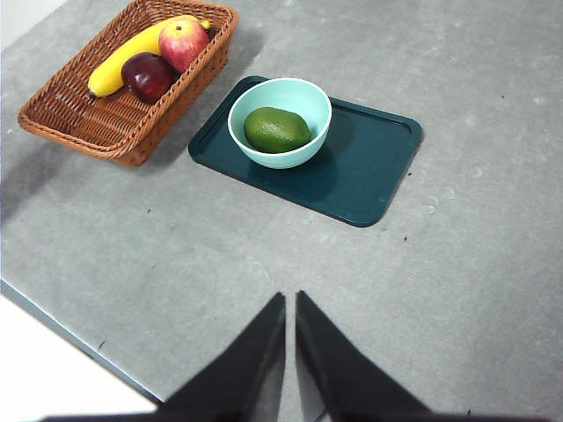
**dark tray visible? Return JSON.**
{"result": true}

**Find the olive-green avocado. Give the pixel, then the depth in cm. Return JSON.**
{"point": [277, 129], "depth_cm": 45.3}

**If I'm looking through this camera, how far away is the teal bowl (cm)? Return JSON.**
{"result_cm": 48.6}

